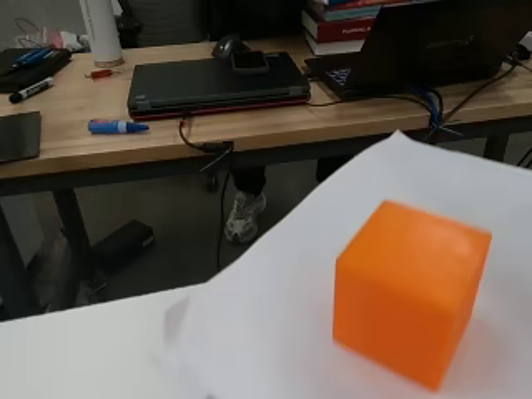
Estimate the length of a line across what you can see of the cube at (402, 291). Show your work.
True size ≈ 5.5 cm
Edges: (371, 359), (437, 216)
Apparent size = √((437 − 371)² + (359 − 216)²) = 157 px
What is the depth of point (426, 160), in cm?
29.1
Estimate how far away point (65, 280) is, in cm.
160.5
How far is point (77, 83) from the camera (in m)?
1.182
